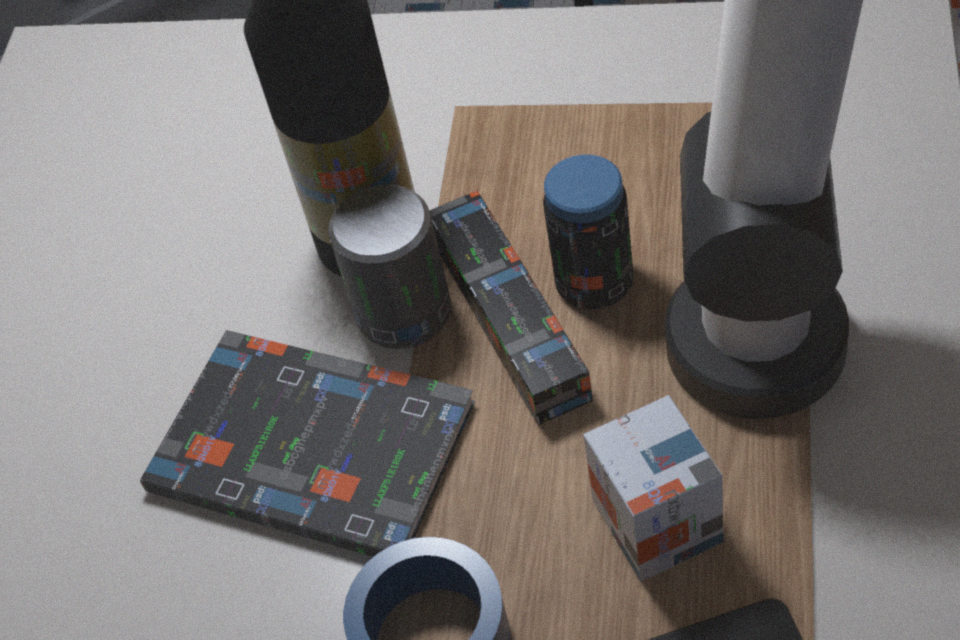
The distance between the lens and the box at (x=655, y=487) is 95.5 cm.
The camera depth at point (x=396, y=592) is 101.7 cm.
The can at (x=391, y=265) appears at a camera distance of 107.6 cm.
From the viewpoint of this photo, the book at (x=310, y=443) is 109.8 cm away.
